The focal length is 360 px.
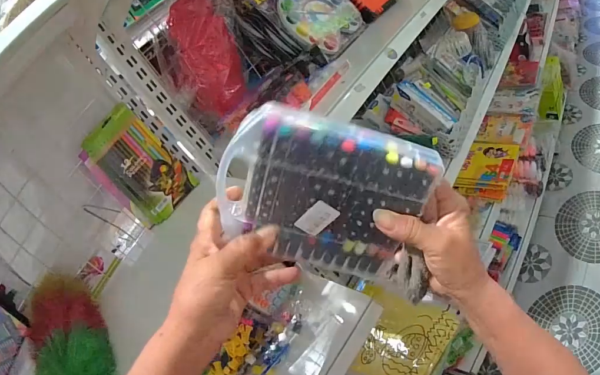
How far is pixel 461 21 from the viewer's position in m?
0.882

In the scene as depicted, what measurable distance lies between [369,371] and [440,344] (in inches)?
8.35

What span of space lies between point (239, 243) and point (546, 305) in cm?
136.7

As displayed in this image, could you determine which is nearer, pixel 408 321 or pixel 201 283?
pixel 201 283

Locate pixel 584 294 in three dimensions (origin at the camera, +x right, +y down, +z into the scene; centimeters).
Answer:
(110.3, 41.2, 104.6)

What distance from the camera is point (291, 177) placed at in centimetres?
27.4

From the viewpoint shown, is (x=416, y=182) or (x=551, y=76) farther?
(x=551, y=76)

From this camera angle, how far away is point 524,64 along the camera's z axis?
1.366 m

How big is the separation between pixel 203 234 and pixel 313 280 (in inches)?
21.25

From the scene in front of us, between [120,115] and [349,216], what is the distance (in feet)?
1.523

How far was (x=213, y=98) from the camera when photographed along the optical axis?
2.048ft

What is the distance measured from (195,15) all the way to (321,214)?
476 mm

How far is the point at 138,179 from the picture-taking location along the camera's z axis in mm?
581

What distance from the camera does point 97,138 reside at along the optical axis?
55.6cm

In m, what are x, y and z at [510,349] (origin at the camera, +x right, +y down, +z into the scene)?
(0.188, 0.148, 0.264)

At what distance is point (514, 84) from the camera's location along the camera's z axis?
1351mm

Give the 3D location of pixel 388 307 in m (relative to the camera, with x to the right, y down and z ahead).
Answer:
(0.251, 0.346, 0.977)

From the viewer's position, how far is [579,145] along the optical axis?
1.508 metres

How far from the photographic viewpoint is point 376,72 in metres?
0.570

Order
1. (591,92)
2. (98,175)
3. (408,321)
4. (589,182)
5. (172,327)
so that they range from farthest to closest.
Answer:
(591,92) → (589,182) → (408,321) → (98,175) → (172,327)

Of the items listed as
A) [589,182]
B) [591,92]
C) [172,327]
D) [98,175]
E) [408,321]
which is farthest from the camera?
[591,92]

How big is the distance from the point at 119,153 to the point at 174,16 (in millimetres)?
254
